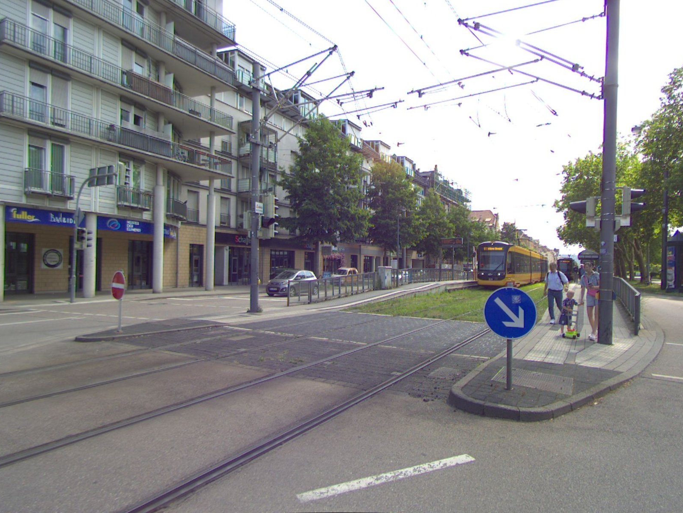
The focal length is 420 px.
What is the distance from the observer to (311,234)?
34.1 m

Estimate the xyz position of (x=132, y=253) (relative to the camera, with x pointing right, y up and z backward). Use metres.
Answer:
(-13.14, 0.15, -26.40)

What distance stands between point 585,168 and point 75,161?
5893cm

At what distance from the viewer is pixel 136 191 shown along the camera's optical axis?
70.3 feet

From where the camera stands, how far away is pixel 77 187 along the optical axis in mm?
17867

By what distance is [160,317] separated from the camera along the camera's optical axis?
41.4ft

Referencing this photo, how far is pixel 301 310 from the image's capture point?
1423cm

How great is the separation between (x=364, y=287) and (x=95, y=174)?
13.1 m

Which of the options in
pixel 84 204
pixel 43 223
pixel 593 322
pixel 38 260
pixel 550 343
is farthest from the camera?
pixel 38 260

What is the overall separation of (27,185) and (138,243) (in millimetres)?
9652

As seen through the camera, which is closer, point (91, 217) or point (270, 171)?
point (91, 217)

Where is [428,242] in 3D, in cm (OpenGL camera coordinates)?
(1303, 198, -6304)

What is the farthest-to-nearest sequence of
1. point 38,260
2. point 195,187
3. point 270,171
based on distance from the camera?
point 270,171 > point 195,187 > point 38,260

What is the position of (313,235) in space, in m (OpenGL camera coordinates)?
(-2.19, 1.59, -33.18)

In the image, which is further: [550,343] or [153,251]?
[153,251]

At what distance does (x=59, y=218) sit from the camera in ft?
62.3

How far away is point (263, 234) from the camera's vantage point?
14.1m

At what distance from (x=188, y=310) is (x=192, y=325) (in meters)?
4.79

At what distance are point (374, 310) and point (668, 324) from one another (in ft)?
29.3

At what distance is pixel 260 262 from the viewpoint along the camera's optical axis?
36.2m

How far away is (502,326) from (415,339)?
4.17 meters

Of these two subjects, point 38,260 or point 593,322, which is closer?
point 593,322

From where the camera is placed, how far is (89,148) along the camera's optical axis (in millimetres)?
19935
